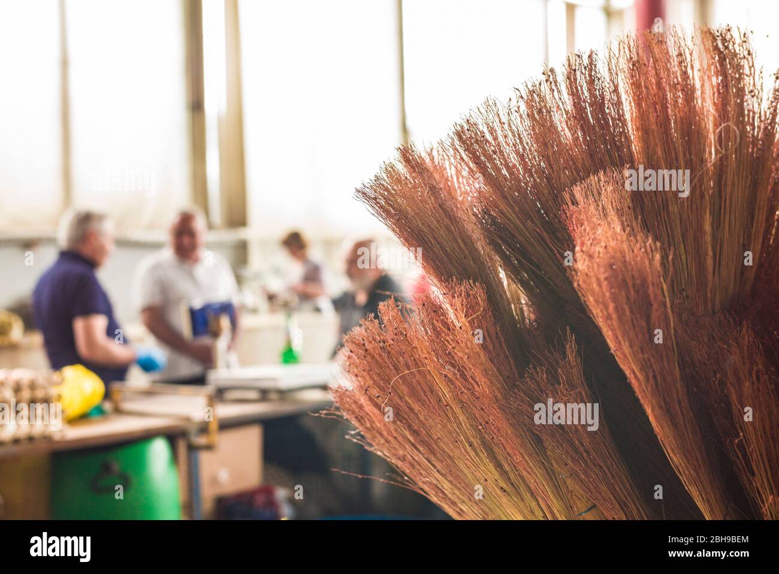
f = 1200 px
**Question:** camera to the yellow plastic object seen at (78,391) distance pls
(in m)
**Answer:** 4.846 meters

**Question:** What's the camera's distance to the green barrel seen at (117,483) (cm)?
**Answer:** 476.5 centimeters

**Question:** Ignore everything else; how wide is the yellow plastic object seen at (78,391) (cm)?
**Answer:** 20.5 centimeters

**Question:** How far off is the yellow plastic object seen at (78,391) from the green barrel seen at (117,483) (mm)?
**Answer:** 406 millimeters

